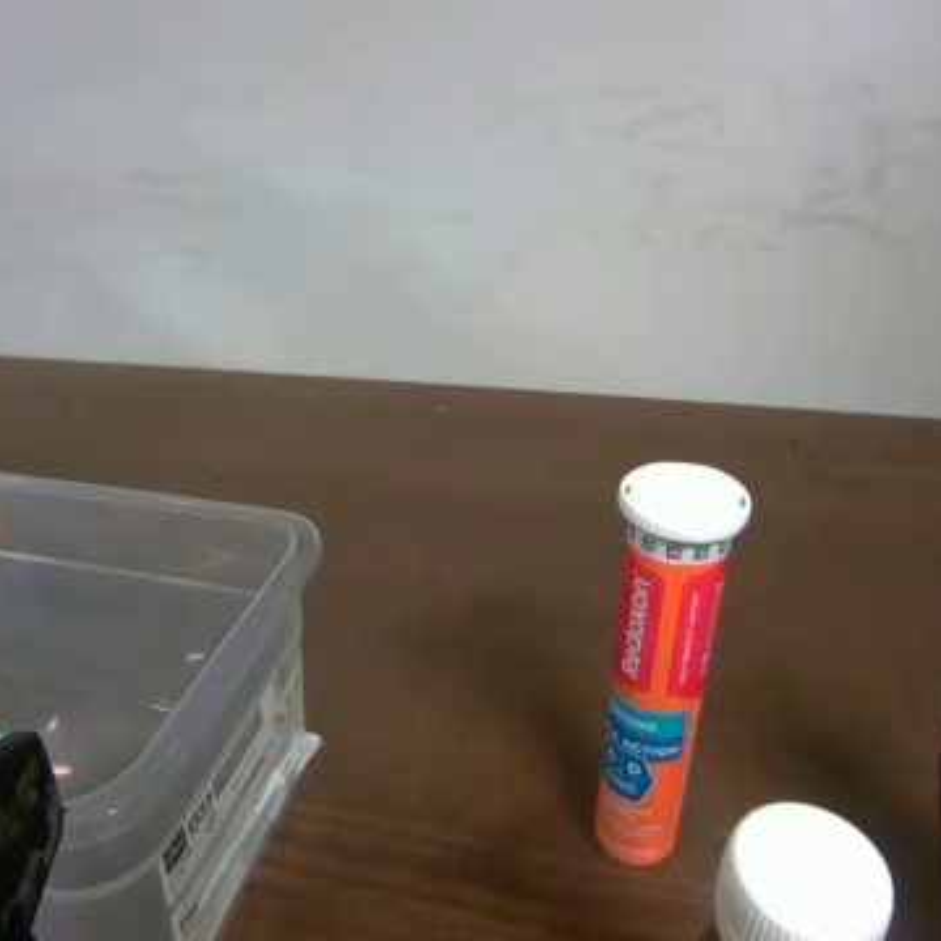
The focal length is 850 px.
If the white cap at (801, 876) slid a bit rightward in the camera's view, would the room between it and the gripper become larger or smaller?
larger

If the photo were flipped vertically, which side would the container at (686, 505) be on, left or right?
right

